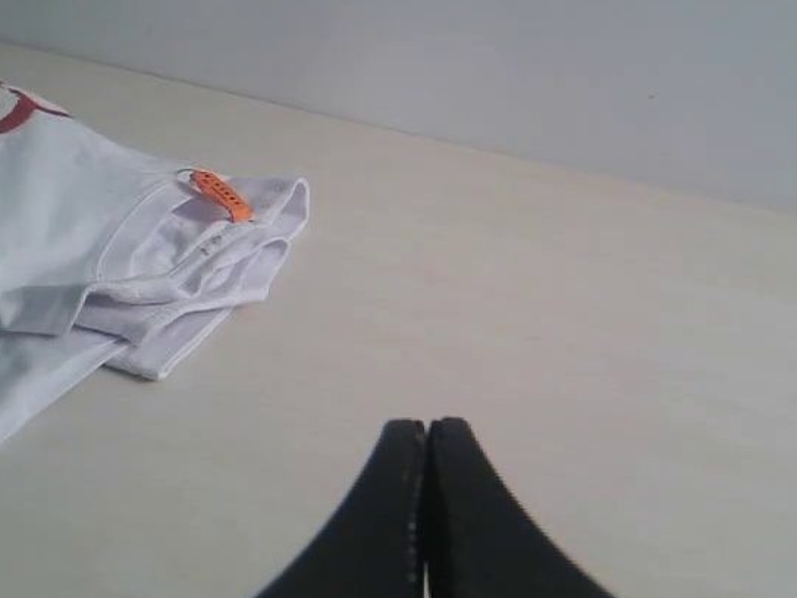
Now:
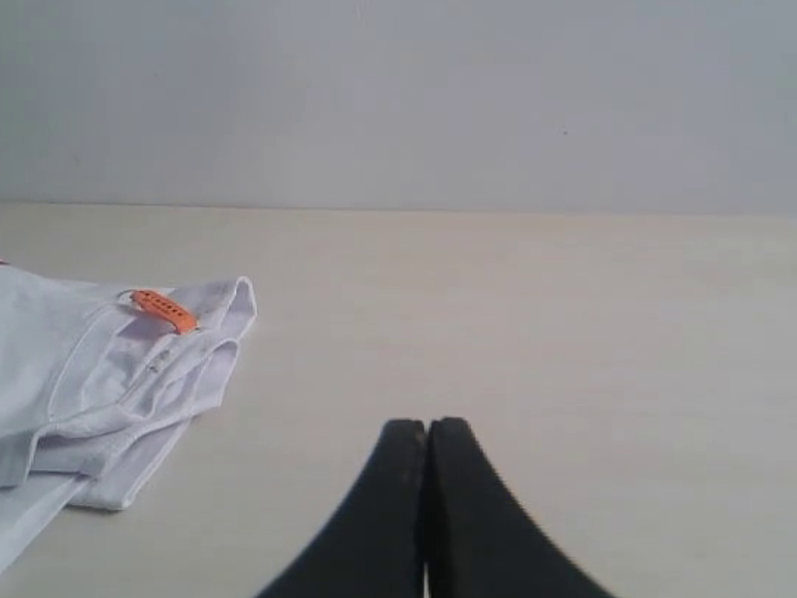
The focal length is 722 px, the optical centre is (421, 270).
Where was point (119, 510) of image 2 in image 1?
[155, 380]
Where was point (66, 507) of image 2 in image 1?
[103, 366]
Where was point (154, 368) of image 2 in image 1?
[205, 250]
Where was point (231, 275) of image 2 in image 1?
[290, 175]
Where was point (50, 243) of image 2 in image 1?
[113, 107]
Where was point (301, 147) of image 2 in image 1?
[378, 60]
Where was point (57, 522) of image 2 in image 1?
[93, 379]
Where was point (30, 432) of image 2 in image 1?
[78, 287]
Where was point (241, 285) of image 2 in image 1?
[299, 187]
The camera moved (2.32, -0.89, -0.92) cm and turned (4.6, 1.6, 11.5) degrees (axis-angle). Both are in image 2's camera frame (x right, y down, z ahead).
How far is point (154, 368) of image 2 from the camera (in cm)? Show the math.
In image 1: (205, 250)
Lens distortion: small
With the camera's turn undone = (205, 250) rotated by (-4.6, -1.6, -11.5) degrees = (188, 354)
Disparity in x = 188 - 154 = 34 px
Pixels from centre = 188 - 421 = -233 px
Depth = (focal length * move right - pixels from centre * move ahead) / disparity = (722 * 2.32 - (-233) * (-0.92)) / 34 = (1675.04 - 214.36) / 34 = 1460.68 / 34 = 43.0 cm
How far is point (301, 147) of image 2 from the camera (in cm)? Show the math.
In image 1: (378, 60)
Lens distortion: small
With the camera's turn undone = (378, 60) rotated by (-4.6, -1.6, -11.5) degrees = (324, 135)
Disparity in x = 324 - 301 = 23 px
Pixels from centre = 324 - 421 = -97 px
Depth = (focal length * move right - pixels from centre * move ahead) / disparity = (722 * 2.32 - (-97) * (-0.92)) / 23 = (1675.04 - 89.24) / 23 = 1585.8 / 23 = 68.9 cm
